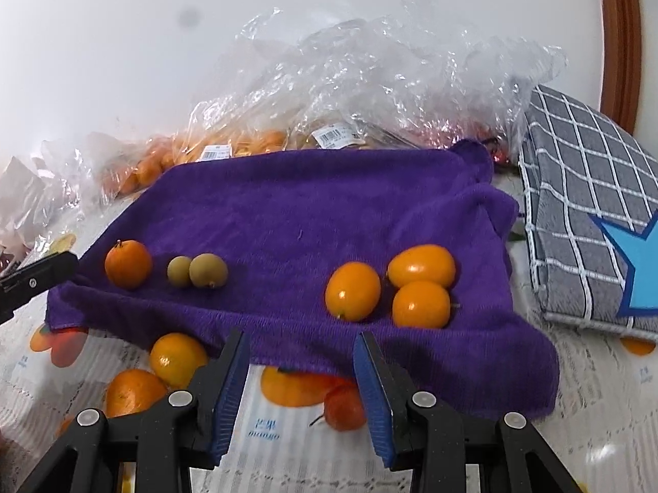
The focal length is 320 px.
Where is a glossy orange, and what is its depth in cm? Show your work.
Pixel: (354, 286)
Endpoints: (327, 285), (379, 297)
Size in pixels = √((379 - 327)² + (297 - 285)²) = 53 px
Real size ≈ 3.1 cm
Distance = focal length · real size / size in pixels = 320 · 3.1 / 53 = 18.7 cm
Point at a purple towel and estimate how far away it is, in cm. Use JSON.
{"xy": [284, 217], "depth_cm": 28.4}
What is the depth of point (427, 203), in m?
0.241
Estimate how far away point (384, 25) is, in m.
0.229
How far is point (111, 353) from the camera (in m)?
0.202
